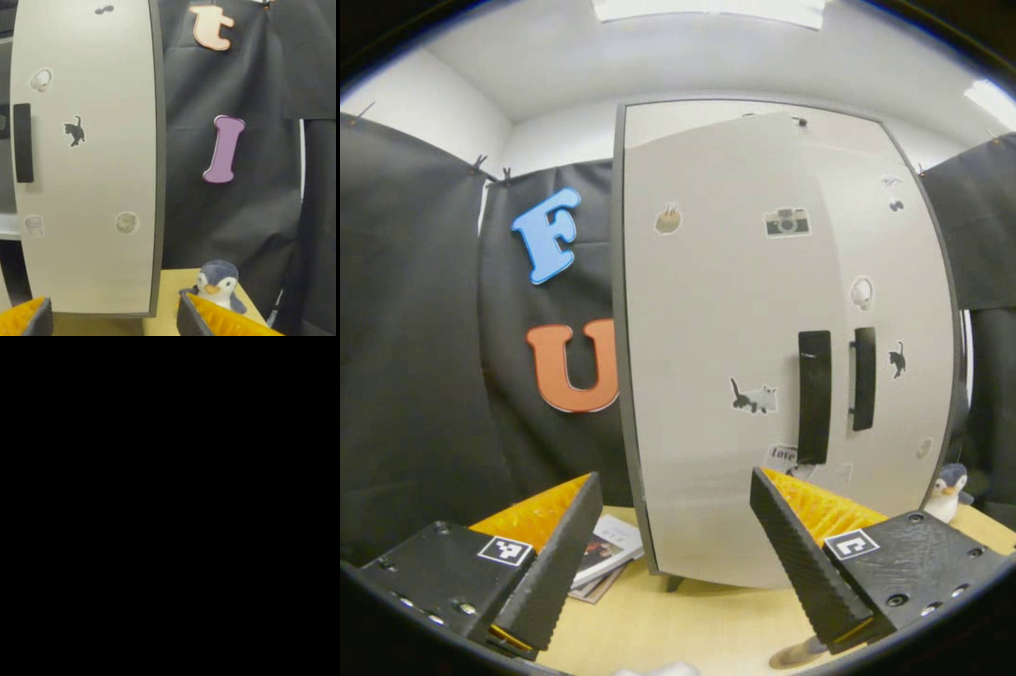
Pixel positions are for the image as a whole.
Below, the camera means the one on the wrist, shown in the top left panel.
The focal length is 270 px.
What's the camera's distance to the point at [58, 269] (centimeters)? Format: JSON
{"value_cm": 40.5}
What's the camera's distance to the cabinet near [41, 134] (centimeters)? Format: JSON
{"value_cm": 37.7}
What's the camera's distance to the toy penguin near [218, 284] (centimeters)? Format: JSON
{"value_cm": 53.5}
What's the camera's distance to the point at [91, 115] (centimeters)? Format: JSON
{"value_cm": 40.0}
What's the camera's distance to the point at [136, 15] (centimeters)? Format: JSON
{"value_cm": 40.3}
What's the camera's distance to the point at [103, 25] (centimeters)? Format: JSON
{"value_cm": 39.0}
